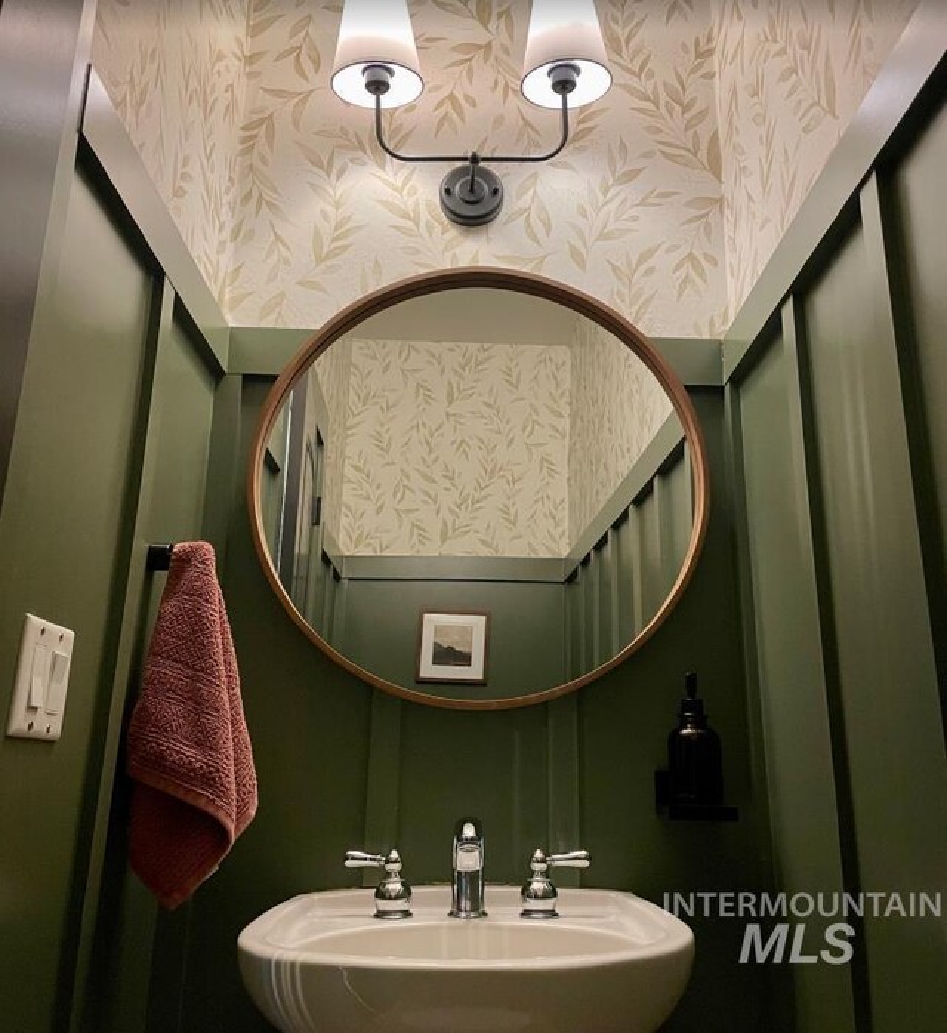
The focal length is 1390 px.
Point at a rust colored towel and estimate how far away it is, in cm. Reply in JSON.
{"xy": [190, 737], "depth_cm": 157.4}
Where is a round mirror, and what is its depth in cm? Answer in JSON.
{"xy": [480, 490], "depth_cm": 189.9}
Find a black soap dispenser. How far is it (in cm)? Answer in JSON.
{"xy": [694, 754], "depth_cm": 178.4}
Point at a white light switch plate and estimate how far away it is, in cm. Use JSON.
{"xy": [40, 680], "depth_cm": 137.8}
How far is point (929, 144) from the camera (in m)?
1.405
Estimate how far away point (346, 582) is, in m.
1.867
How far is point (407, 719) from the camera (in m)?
1.840
